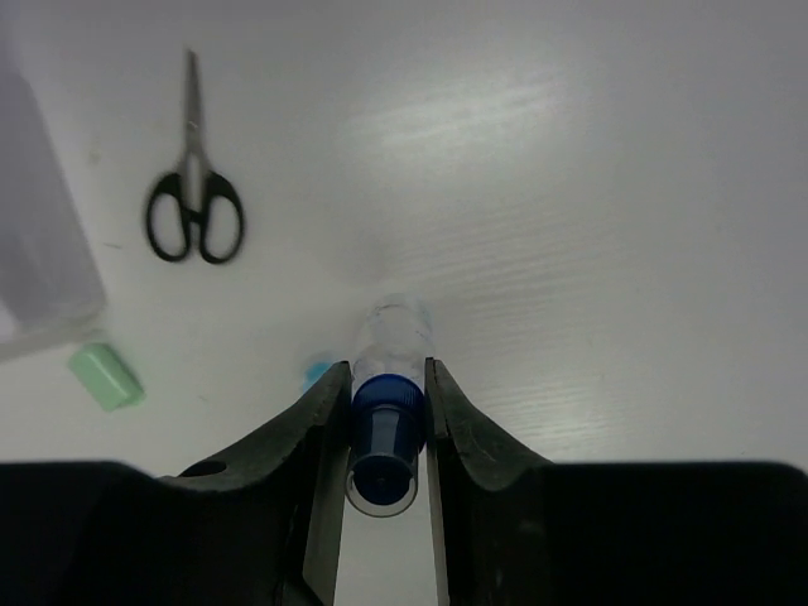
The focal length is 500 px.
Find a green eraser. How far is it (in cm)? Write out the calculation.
Pixel: (96, 365)
Endpoints: (82, 348), (129, 405)
Span in pixels = sqrt((129 - 82)**2 + (405 - 348)**2) = 74 px
True span ~ 4.3 cm
Distance from the camera = focal length * true span / span in pixels = 500 * 4.3 / 74 = 29.1 cm
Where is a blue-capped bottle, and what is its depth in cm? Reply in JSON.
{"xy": [394, 392], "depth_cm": 12.7}
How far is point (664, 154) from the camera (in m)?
0.28
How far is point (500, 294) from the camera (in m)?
0.29
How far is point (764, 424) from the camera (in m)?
0.30
